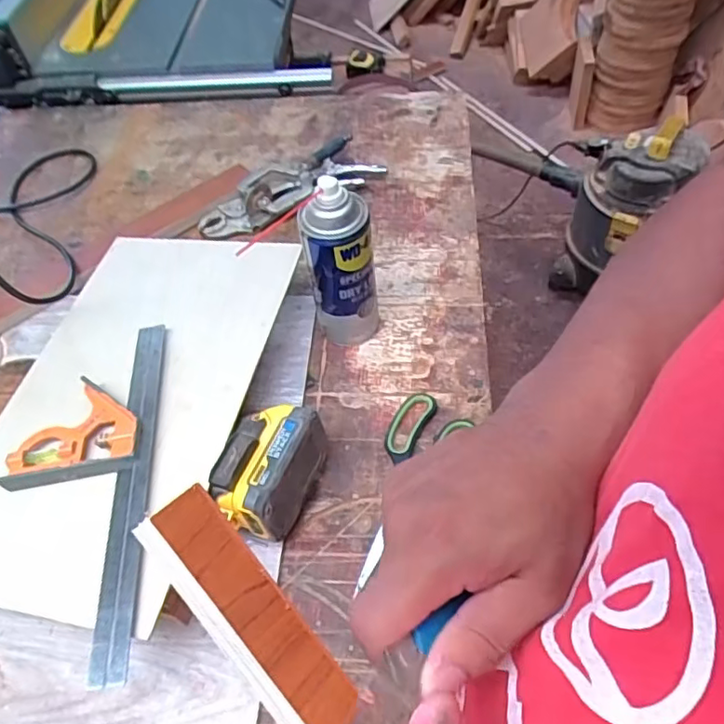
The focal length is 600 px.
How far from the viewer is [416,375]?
0.61 m

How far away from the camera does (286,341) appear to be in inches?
25.27

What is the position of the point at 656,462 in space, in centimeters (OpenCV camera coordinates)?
(9.8, 3.4, 19.9)

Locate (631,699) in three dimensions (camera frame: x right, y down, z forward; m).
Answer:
(0.085, 0.106, 0.187)

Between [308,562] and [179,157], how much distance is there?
0.61 m

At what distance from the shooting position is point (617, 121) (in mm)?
2172

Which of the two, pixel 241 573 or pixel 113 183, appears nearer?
pixel 241 573

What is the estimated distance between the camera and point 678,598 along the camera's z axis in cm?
17.9

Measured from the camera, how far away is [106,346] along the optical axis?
0.57 meters

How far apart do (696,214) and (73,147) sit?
874mm

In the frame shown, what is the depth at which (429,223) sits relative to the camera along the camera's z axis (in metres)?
0.74

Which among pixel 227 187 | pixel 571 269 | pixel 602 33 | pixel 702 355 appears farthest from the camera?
pixel 602 33

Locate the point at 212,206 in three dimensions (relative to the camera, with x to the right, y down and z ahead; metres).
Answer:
(-0.191, -0.199, 0.762)

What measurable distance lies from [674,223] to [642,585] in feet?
0.69

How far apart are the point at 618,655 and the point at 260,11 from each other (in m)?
1.16

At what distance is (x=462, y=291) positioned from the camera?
2.200 ft

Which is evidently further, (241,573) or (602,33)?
(602,33)

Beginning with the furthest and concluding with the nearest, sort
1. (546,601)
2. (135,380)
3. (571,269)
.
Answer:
(571,269) > (135,380) > (546,601)

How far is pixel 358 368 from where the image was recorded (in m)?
0.62

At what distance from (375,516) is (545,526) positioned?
32.2 centimetres

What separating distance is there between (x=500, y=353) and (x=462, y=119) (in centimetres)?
90.6

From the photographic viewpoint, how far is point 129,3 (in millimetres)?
1048

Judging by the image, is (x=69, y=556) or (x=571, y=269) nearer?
(x=69, y=556)
